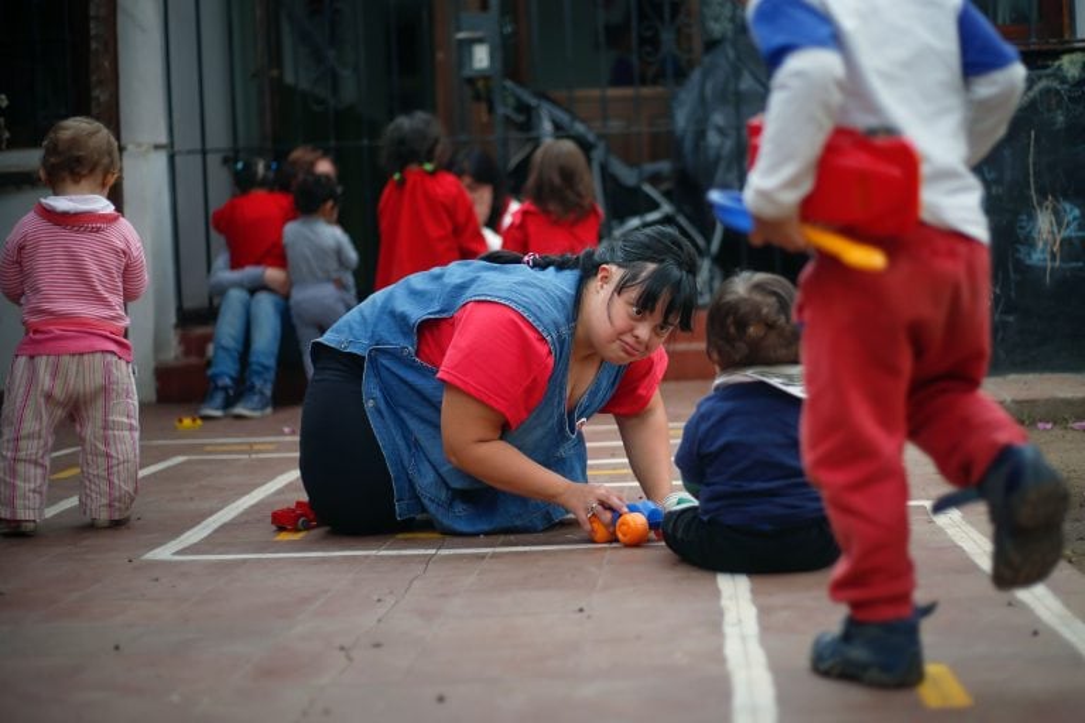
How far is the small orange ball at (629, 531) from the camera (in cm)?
510.5
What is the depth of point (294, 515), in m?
5.762
